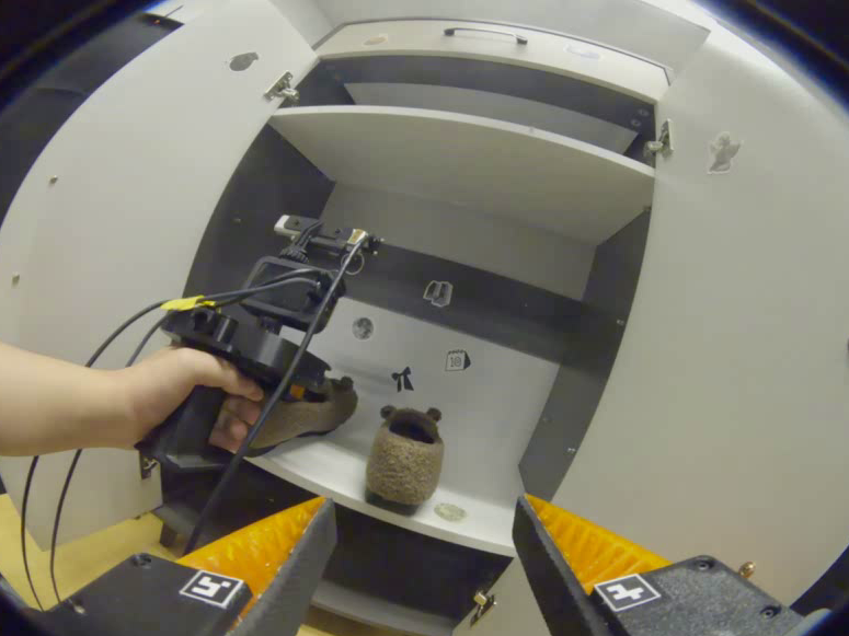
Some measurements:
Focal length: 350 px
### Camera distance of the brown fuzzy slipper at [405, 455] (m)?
0.308 m.

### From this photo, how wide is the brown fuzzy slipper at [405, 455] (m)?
0.067 m.

